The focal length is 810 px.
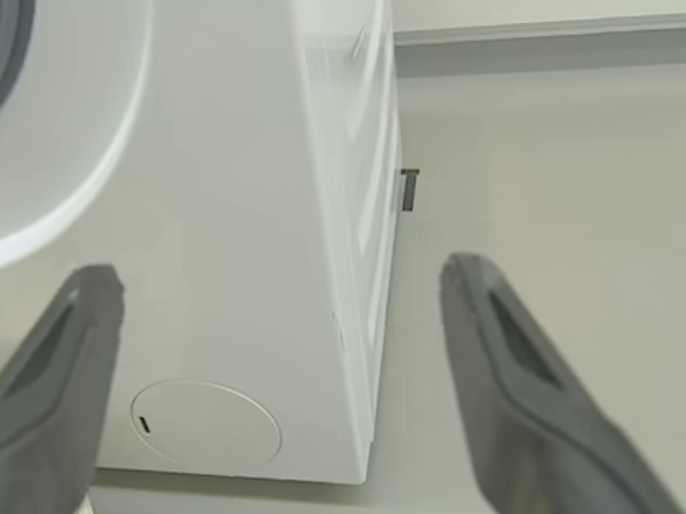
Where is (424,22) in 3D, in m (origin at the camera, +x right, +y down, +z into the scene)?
(0.098, -0.288, 0.982)

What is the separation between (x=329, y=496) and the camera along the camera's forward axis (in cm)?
60.4

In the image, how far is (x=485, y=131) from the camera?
944mm

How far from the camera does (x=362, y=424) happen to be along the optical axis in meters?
0.554

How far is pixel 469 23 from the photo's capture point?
98.1 centimetres

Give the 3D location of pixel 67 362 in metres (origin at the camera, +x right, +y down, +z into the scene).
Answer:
(-0.029, 0.011, 0.086)

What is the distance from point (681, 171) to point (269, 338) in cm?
55.4

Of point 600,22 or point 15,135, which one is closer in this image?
point 15,135

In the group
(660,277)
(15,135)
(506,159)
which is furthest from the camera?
(506,159)

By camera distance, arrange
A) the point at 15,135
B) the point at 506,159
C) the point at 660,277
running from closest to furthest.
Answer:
the point at 15,135, the point at 660,277, the point at 506,159

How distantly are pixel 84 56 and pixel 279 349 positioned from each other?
204mm

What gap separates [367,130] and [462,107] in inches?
17.54

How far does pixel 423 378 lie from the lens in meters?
0.679

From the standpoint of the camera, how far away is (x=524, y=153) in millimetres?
905

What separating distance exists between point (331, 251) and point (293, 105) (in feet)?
0.306

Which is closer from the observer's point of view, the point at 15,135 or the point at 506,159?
the point at 15,135

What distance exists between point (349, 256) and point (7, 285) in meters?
0.208

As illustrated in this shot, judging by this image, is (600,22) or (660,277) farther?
(600,22)

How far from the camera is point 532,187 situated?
85.6 centimetres

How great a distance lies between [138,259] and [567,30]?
716 mm

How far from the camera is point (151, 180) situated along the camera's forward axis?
41.3cm

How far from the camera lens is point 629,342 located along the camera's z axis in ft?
2.258

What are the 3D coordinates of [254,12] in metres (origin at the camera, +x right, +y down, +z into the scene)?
(-0.039, -0.106, 0.344)
